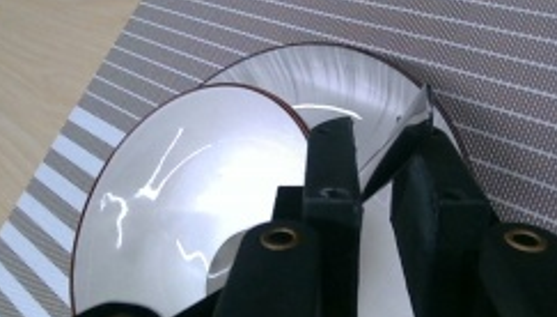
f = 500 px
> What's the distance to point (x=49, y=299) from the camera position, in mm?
approx. 314 mm
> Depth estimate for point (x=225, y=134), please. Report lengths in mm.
approx. 201 mm
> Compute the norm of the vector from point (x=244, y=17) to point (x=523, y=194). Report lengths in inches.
approx. 7.6 in
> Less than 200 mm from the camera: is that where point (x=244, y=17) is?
no
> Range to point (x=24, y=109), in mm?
approx. 397 mm
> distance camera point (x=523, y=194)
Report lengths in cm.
approx. 19.5 cm
